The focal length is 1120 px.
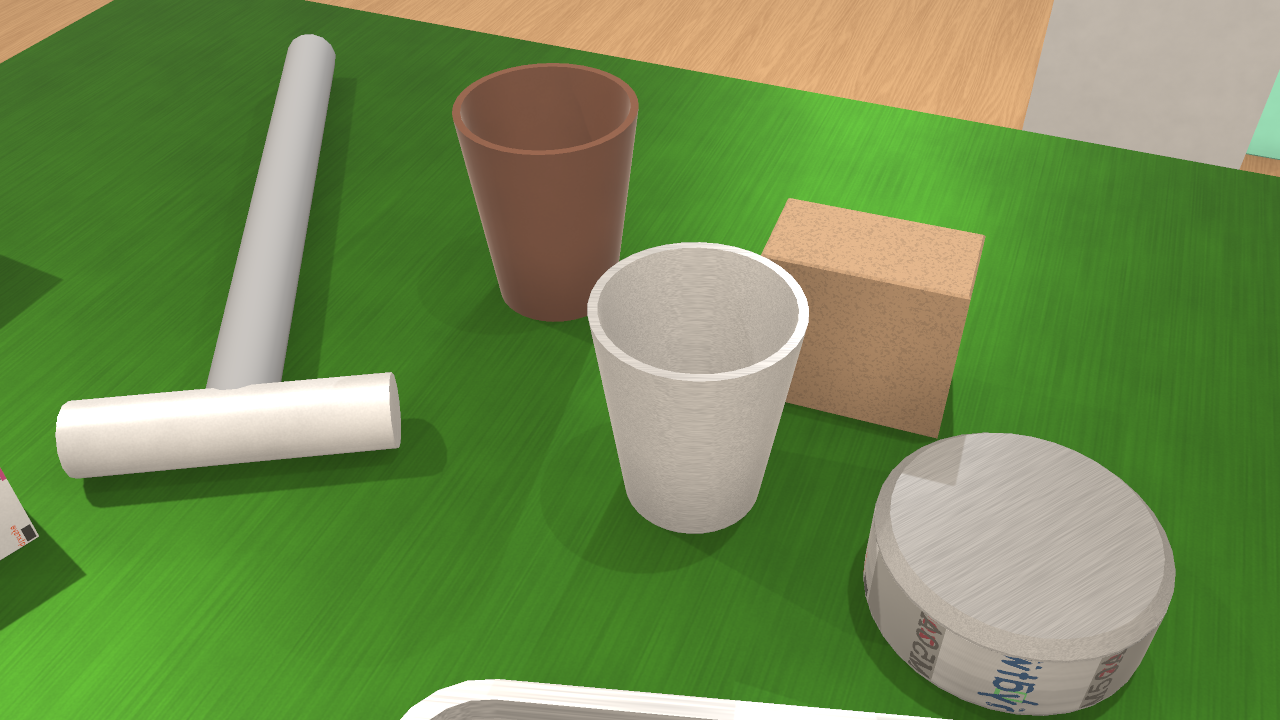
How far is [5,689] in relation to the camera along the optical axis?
1.073 ft

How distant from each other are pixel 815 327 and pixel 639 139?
20.7 cm

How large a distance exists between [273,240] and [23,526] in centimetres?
14.6

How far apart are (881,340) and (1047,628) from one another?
0.117m

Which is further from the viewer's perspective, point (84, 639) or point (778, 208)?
point (778, 208)

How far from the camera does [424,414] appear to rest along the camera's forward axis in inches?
16.22

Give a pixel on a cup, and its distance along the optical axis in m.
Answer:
(549,193), 0.402 m

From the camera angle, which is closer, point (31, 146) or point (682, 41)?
point (31, 146)

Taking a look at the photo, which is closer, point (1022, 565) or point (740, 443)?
point (1022, 565)

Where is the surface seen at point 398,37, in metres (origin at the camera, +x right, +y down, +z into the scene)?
(-0.140, -0.187, 0.647)

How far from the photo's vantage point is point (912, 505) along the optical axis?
33.1 cm

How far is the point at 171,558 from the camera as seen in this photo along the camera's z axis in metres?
0.363

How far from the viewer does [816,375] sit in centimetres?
40.1

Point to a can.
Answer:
[1016,572]

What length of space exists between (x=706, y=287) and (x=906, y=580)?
0.371 ft

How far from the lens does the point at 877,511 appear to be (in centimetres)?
33.4

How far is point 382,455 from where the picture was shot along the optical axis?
397mm

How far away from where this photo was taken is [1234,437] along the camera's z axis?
0.400 m

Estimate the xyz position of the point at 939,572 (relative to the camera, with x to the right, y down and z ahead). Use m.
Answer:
(0.084, 0.060, 0.313)
